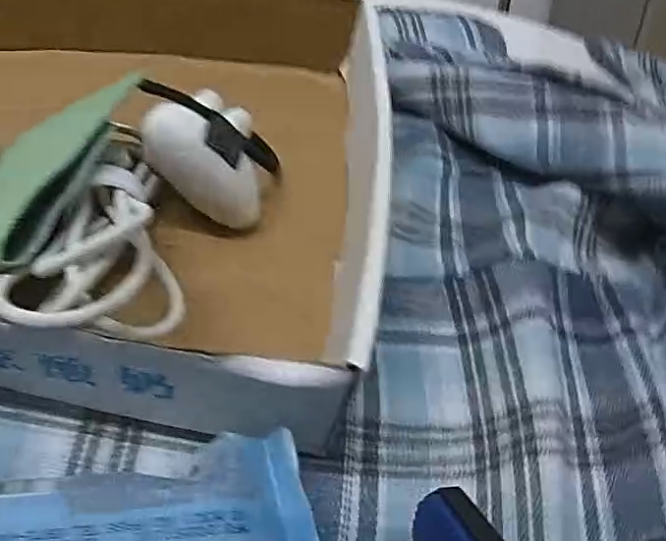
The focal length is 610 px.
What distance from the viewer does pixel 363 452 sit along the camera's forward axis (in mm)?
149

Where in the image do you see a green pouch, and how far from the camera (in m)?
[21, 190], 0.141 m

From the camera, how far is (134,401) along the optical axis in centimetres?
13.1

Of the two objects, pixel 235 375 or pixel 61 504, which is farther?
pixel 235 375

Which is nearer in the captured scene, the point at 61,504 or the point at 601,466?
the point at 61,504

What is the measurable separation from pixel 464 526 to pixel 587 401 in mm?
93

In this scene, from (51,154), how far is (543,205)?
16.6 centimetres

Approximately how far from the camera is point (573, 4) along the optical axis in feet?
3.56

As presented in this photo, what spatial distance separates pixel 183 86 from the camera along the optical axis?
244 mm

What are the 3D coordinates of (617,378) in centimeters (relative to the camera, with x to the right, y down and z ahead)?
(9.3, 3.1, 17.6)

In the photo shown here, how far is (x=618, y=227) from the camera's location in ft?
0.72

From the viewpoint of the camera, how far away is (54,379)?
0.13 m

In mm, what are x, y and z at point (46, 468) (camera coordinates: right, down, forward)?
(-69, 49, 130)

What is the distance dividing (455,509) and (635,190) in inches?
5.88

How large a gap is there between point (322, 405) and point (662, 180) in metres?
0.15

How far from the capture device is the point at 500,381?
16.3cm

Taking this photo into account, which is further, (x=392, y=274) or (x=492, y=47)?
(x=492, y=47)

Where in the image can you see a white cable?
[99, 269]

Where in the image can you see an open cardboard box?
(345,230)

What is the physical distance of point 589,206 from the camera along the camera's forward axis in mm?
216
